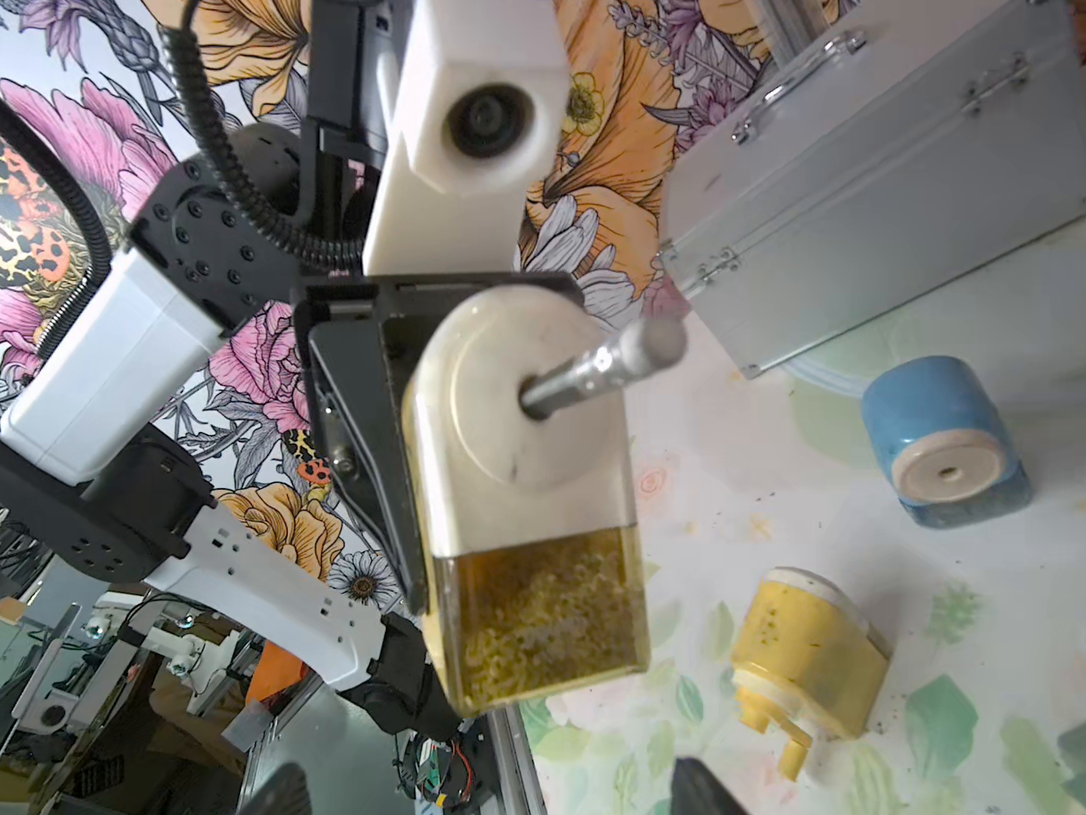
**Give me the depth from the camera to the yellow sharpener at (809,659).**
281 millimetres

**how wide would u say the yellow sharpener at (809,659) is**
80 millimetres

